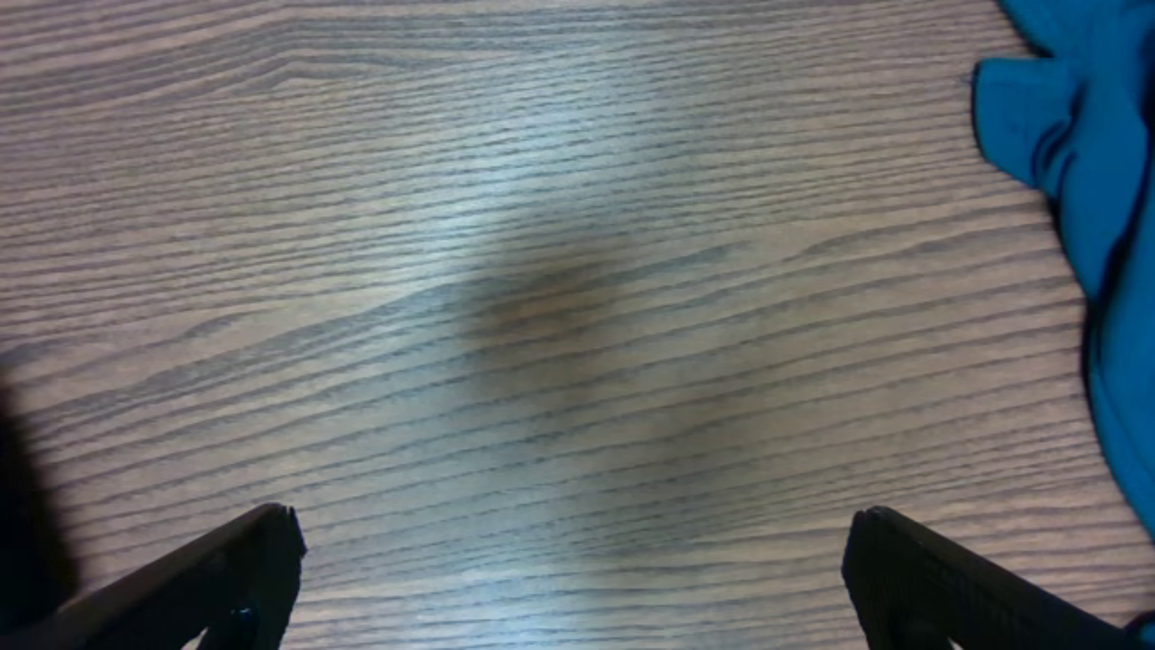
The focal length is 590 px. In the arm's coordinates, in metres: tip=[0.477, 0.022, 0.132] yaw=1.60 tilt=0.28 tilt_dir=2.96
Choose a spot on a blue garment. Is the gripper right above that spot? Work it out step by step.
Blue garment: pixel (1065, 105)
Going straight down, the gripper lands at: (553, 357)
Offset right in the image ≈ 0.182 m
Offset up in the image ≈ 0.094 m
Image right, in the arm's axes = (cos(yaw), sin(yaw)) = (cos(1.60), sin(1.60)) = (-0.029, 1.000)
Image up, in the arm's axes = (-sin(yaw), cos(yaw)) = (-1.000, -0.029)
Move = offset right × image right + offset up × image up = 0.182 × (-0.029, 1.000) + 0.094 × (-1.000, -0.029) = (-0.099, 0.179) m
Target = tip + move = (0.477, 0.022) + (-0.099, 0.179) = (0.378, 0.201) m
Length of the move = √((-0.099)² + 0.179²) = 0.205 m
Lined up (within 0.02 m)? 0.205 ≥ 0.02, so no
